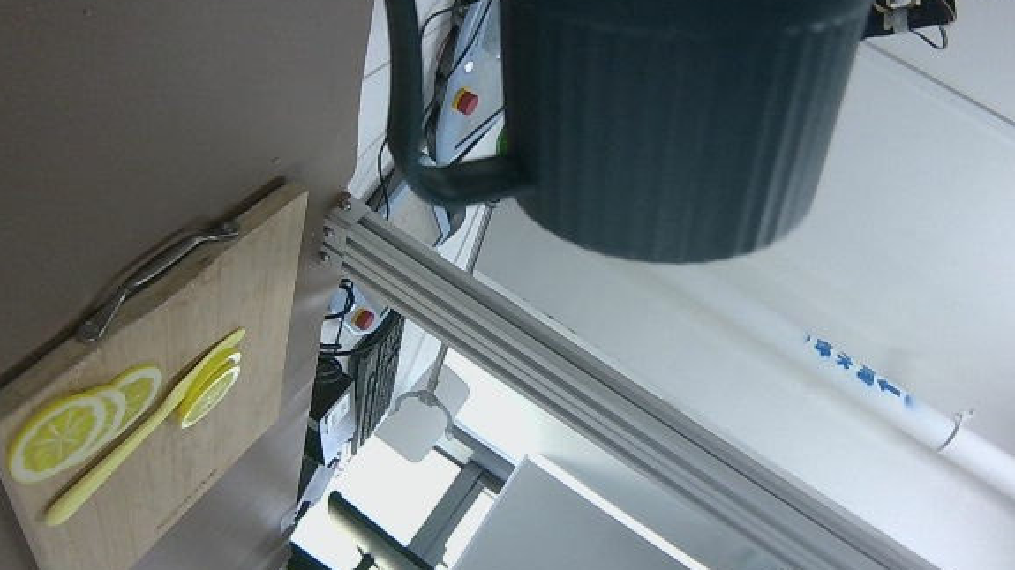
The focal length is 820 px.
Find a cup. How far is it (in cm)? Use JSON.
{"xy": [698, 32], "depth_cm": 14.6}
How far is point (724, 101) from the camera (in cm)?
15.5
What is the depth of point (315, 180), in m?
0.61
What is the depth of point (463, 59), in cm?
95.7
